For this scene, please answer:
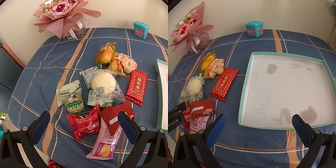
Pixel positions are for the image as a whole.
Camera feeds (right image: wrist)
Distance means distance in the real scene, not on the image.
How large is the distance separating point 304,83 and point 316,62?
0.127m

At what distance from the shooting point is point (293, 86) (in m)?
0.204

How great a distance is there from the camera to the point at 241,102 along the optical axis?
177mm

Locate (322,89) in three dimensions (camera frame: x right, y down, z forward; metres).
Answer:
(0.226, 0.011, 0.182)

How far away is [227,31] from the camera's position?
0.457 metres

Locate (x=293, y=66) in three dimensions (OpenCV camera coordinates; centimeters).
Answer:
(14.1, -6.1, 24.1)

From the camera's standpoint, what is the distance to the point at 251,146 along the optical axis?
0.142 meters

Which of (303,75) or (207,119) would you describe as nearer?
(207,119)

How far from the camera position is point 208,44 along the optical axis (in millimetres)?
468

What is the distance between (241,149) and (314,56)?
1.422 ft

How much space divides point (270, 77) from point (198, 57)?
44.4 cm

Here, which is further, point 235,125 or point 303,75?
point 303,75

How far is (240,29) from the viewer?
45.1cm

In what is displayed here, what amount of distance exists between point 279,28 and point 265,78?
42.8 cm

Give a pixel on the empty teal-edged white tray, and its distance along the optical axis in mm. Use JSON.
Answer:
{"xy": [244, 88], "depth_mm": 195}

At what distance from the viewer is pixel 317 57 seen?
0.257 metres

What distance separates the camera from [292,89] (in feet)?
0.660

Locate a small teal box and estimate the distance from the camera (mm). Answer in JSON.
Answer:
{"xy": [254, 28], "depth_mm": 340}

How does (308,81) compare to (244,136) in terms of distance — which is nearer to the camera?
(244,136)
